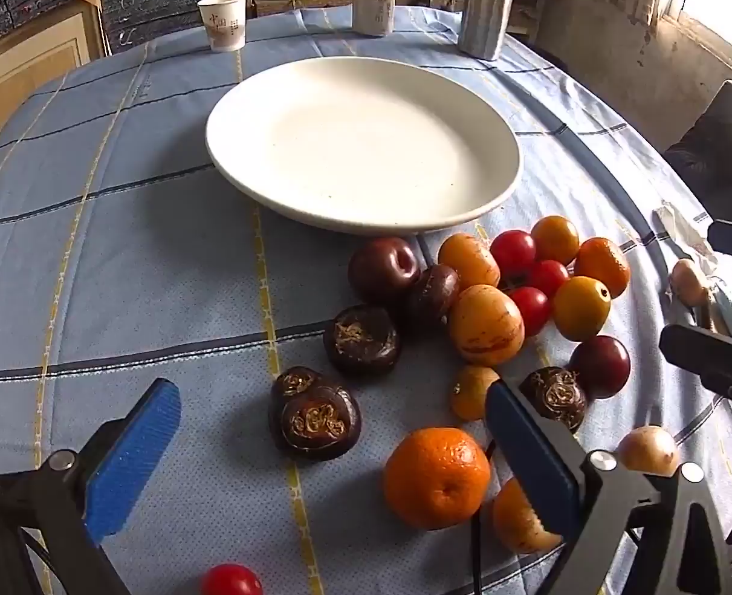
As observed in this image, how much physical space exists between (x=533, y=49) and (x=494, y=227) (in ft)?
5.708

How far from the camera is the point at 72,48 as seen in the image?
2.376ft

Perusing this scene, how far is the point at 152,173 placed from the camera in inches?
10.69

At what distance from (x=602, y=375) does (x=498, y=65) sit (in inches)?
19.72

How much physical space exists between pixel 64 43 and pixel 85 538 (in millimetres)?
1440

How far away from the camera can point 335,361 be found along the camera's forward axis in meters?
0.185

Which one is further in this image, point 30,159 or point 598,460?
point 30,159

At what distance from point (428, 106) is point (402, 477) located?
0.336 m

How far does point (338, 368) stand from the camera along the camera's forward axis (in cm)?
18.7

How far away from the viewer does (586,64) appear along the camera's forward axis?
1.240 meters

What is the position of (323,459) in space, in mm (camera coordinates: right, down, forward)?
(-19, 76, 161)

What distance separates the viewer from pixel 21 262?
20.7 centimetres

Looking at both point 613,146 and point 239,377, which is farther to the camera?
point 613,146

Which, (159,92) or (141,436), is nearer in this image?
(141,436)

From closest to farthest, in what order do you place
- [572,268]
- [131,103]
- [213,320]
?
[213,320], [572,268], [131,103]

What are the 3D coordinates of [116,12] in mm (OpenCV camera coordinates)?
(-847, -994, 780)

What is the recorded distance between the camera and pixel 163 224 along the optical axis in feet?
0.795

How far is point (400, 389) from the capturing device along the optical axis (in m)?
0.196

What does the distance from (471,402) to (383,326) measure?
0.059 meters

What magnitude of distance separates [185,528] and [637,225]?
1.397 ft

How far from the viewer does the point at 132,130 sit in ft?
1.007

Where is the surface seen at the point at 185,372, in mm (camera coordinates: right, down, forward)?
(-99, 43, 187)

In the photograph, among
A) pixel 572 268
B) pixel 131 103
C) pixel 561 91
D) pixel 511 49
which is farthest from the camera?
pixel 511 49
